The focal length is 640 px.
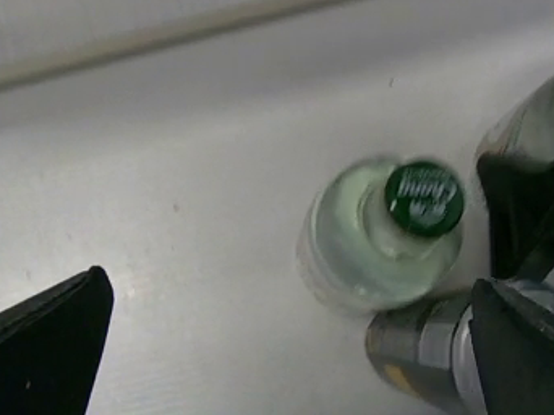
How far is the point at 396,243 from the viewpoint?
8.59 inches

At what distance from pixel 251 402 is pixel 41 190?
16.8 cm

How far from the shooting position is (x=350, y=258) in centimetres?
24.5

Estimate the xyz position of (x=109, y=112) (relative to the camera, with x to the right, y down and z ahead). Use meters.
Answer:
(-0.097, -0.055, 0.377)

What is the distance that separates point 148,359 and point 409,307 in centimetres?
14.6

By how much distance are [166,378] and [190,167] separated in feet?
0.39

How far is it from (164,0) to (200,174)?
3.86 inches

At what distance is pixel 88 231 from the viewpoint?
1.189 ft

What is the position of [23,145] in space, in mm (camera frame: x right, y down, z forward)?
(-145, -36, 371)

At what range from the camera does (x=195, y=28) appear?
333 mm

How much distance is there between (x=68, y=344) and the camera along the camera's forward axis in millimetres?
128

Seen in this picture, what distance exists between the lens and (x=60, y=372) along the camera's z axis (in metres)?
0.12

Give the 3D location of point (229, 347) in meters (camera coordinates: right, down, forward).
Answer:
(-0.026, 0.078, 0.352)

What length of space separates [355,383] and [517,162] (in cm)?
15.1

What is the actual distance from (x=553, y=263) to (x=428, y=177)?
9.0 centimetres

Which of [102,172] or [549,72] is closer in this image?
[102,172]

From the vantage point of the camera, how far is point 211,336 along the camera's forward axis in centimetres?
35.3

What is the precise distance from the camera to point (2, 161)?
369mm

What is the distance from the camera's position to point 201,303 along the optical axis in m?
0.36

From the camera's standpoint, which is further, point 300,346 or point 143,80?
point 143,80

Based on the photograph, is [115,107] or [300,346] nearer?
[300,346]
